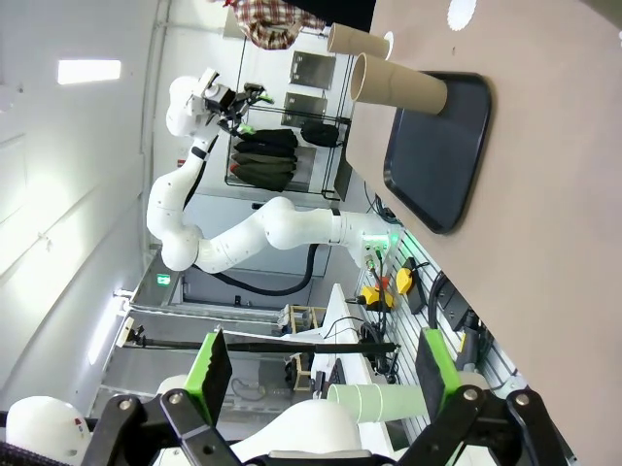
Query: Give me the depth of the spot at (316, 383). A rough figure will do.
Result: 5 ft
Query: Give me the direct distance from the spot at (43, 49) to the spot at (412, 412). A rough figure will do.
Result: 9 ft
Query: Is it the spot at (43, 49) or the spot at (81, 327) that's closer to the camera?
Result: the spot at (43, 49)
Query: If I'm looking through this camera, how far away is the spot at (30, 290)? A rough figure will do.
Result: 6 ft
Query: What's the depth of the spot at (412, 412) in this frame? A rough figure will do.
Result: 2 ft
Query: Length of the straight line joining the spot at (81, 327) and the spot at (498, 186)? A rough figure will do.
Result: 11 ft
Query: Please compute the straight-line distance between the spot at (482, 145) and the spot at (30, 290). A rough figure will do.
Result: 8 ft
